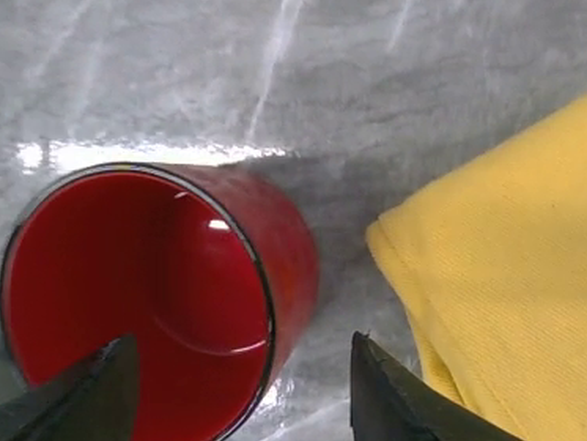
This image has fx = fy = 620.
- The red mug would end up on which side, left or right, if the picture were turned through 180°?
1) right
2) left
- 1)
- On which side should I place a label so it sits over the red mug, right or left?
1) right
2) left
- 2)
